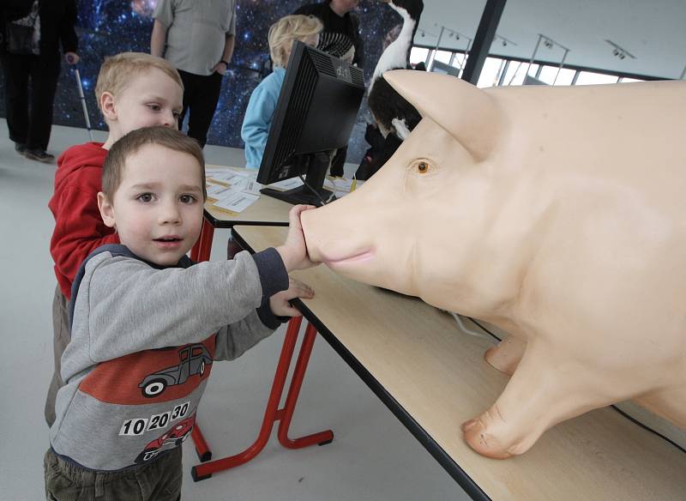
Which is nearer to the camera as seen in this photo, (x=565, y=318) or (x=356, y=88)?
(x=565, y=318)

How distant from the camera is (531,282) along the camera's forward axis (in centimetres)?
58

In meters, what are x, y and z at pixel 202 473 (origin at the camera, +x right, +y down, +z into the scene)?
(-0.40, 0.64, 1.21)

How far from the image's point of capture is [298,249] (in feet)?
2.27

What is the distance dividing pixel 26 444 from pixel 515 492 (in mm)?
1280

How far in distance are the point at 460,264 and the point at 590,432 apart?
1.33 ft

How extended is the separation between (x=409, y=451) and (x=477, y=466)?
3.33 ft

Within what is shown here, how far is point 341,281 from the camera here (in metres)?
1.00

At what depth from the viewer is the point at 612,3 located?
3602 mm

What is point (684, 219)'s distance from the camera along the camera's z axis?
50 cm

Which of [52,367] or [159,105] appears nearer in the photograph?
[159,105]

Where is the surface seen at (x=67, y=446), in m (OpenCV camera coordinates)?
(-0.46, 0.33, 0.71)

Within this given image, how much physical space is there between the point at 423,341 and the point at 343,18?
223 centimetres

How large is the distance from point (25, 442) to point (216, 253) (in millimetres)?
1402

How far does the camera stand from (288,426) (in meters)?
1.39

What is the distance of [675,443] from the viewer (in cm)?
77

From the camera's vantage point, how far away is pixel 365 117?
5855 mm

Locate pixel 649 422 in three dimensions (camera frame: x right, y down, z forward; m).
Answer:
(0.59, 0.33, 0.81)

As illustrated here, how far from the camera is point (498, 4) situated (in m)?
2.64

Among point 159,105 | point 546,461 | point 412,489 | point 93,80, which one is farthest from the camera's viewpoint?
point 93,80

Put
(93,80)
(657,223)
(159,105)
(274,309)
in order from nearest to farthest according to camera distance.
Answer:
(657,223)
(274,309)
(159,105)
(93,80)

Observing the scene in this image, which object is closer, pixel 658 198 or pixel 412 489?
pixel 658 198

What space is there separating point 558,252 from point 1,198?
2824mm
